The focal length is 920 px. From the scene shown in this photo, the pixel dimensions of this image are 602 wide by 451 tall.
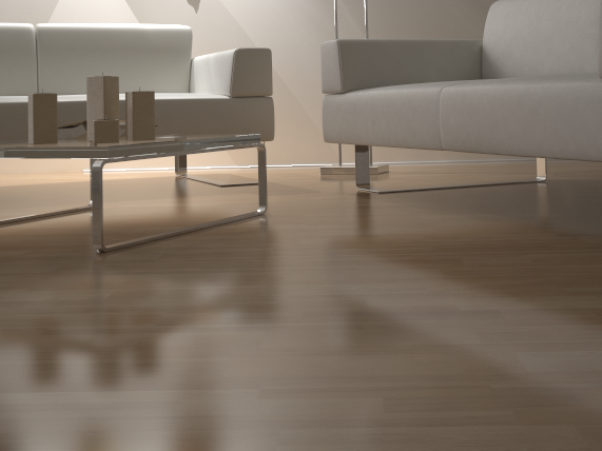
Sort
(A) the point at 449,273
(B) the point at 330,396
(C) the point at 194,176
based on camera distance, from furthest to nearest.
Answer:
(C) the point at 194,176 > (A) the point at 449,273 > (B) the point at 330,396

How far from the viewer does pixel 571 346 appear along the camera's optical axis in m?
1.31

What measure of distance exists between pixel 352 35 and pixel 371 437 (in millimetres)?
4120

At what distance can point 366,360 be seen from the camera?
1.27 m

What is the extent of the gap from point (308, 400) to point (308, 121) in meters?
3.95

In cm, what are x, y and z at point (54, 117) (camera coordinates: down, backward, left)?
(-29, -250, 67)

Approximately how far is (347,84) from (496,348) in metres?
2.16

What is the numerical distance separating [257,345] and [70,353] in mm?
262

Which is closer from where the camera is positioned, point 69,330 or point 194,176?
point 69,330

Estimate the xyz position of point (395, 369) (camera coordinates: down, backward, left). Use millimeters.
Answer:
(178, -1231, -121)

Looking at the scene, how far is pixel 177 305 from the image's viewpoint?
64.9 inches

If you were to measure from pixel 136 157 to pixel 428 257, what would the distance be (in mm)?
782

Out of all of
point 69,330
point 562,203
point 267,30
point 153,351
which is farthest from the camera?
point 267,30

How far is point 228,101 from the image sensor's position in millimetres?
3766

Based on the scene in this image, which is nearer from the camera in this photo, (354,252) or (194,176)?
(354,252)

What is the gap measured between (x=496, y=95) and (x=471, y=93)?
12 centimetres

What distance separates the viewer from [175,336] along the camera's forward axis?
1.43 m

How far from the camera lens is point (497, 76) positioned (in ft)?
11.4

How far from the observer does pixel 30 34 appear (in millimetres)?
4066

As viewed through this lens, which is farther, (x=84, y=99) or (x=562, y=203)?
(x=84, y=99)

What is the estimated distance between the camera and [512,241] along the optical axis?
2229 millimetres

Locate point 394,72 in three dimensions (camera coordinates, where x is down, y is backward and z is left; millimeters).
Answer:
(-572, -3441, -354)

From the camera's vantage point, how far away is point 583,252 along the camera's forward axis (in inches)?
80.9
